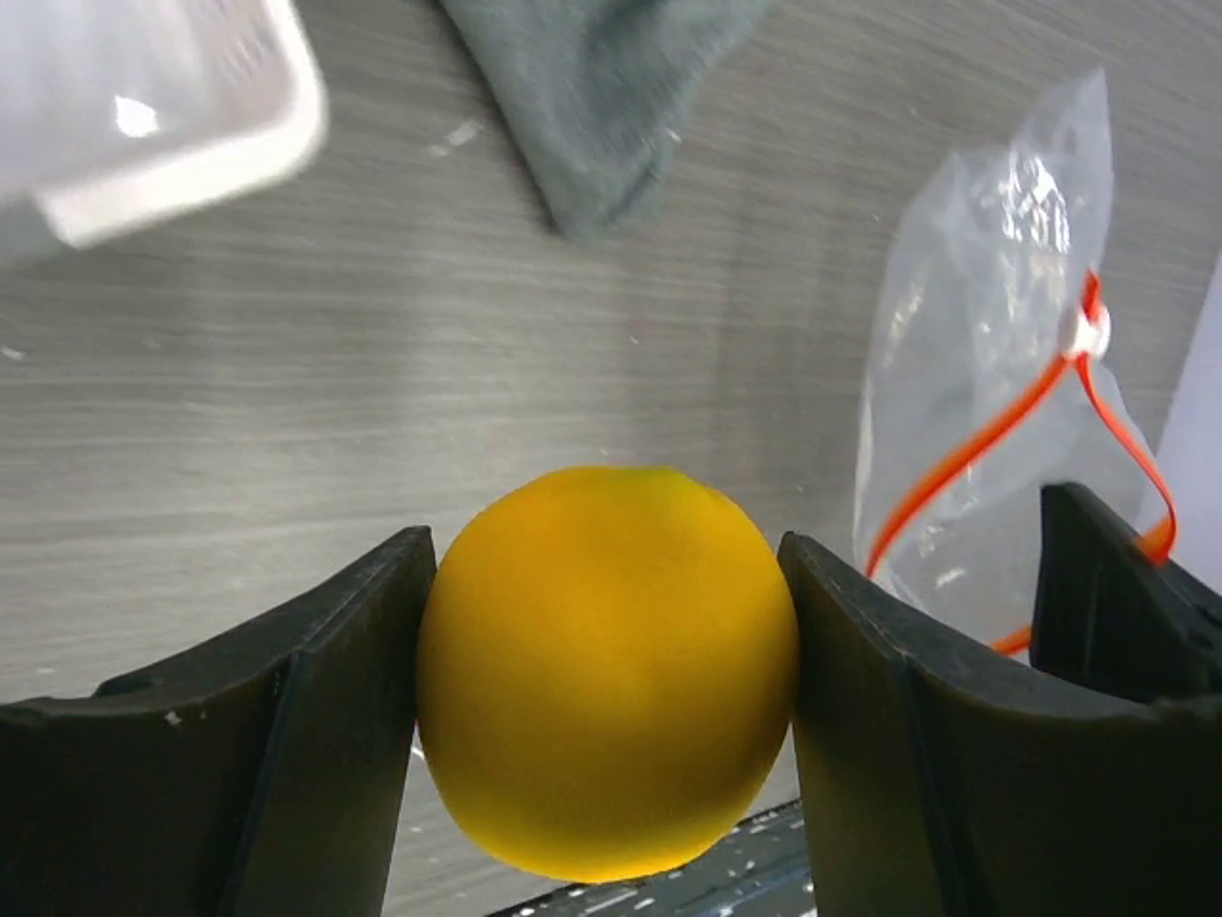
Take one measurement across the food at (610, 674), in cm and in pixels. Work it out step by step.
True size ≈ 5.9 cm
Edges: (417, 674), (797, 674)
Size in the image = 797 - 417 = 380 px
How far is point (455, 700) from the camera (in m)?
0.110
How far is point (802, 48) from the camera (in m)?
0.344
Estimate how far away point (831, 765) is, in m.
0.106
